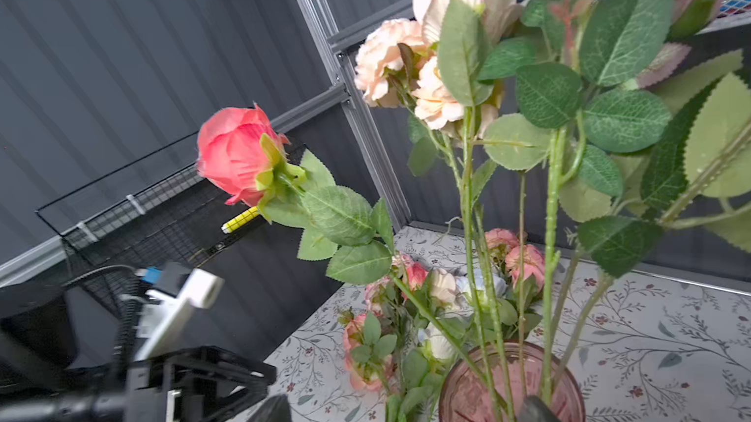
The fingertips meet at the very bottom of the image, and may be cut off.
Q: I'm trying to aim at the salmon-pink rose at pixel (232, 156) — tell me the sideways and up/down shift. [centimeters] Return JSON. Use signs: + is left and up.
A: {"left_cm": 12.8, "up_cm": 1.8}
